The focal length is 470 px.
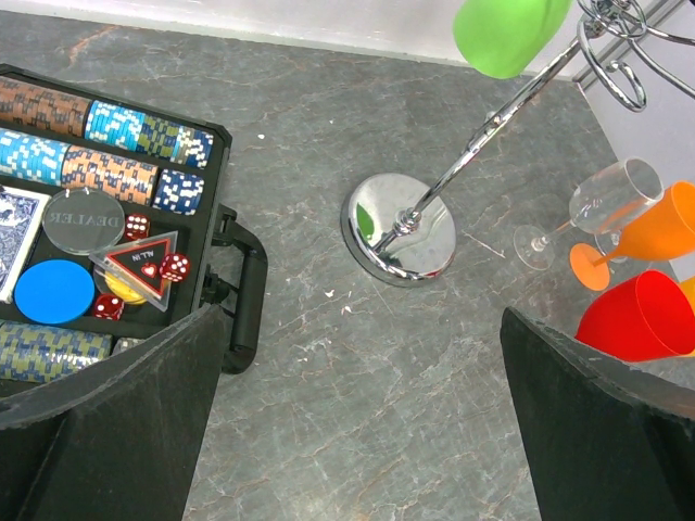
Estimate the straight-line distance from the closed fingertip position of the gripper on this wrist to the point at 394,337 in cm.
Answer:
36.4

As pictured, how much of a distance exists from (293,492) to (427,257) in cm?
28.1

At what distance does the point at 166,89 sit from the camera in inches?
20.89

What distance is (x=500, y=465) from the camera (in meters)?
0.487

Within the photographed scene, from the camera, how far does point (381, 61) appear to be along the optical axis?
682 millimetres

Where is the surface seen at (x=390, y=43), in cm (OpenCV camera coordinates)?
(6.6, -32.7, 70.4)

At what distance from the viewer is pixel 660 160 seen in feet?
2.571

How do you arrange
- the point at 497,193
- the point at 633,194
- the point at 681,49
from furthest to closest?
the point at 681,49, the point at 497,193, the point at 633,194

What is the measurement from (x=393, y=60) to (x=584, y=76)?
429 millimetres

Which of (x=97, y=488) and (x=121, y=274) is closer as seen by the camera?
(x=97, y=488)

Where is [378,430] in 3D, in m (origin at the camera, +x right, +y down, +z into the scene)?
(0.031, 0.166, 0.457)

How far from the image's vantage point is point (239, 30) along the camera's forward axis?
60.7cm

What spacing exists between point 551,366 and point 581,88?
3.004 feet

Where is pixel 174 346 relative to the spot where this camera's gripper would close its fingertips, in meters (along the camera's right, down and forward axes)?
(-0.046, 0.001, -0.037)

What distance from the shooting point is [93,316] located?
0.364 meters

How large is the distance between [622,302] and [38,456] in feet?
1.584

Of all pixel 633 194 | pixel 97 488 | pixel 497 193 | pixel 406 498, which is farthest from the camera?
pixel 497 193

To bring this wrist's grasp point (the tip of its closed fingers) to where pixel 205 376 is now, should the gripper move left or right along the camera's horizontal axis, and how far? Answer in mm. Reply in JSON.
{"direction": "left", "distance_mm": 45}

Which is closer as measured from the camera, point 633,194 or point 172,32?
point 633,194

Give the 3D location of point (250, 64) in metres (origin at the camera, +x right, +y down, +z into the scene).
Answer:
(-0.120, -0.244, 0.588)

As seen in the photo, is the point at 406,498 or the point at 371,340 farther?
the point at 371,340

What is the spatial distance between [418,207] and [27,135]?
0.346 m

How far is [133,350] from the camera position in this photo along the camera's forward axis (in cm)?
10.9

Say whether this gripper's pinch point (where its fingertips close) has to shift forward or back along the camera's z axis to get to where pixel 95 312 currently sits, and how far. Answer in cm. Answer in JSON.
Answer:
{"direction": "forward", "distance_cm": 21.6}

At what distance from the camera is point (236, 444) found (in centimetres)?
40.9

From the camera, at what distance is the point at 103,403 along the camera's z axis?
82 millimetres

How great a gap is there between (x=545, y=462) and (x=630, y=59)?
3.075ft
